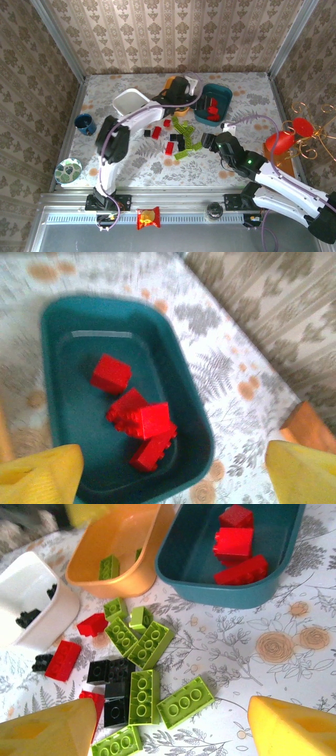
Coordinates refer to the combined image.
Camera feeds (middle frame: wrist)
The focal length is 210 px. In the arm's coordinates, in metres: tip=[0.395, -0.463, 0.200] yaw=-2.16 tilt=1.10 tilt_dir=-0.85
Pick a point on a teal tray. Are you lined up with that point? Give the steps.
Teal tray: pixel (57, 357)
Spot straight below the gripper: (102, 487)
Gap right in the picture ≈ -0.084 m
Gap up in the picture ≈ 0.144 m
Picture right, in the arm's axes = (cos(yaw), sin(yaw)) = (cos(-2.16), sin(-2.16)) = (-0.556, -0.831)
Picture up, in the arm's axes = (-sin(yaw), cos(yaw)) = (0.831, -0.556)
Move = gap right × picture right + gap up × picture up = -0.084 × (-0.556, -0.831) + 0.144 × (0.831, -0.556) = (0.166, -0.010) m
Target = tip + move = (0.395, -0.463) + (0.166, -0.010) = (0.561, -0.473) m
Length of the move = √(0.166² + (-0.010)²) = 0.166 m
Lined up (within 0.02 m)? 0.166 ≥ 0.02, so no
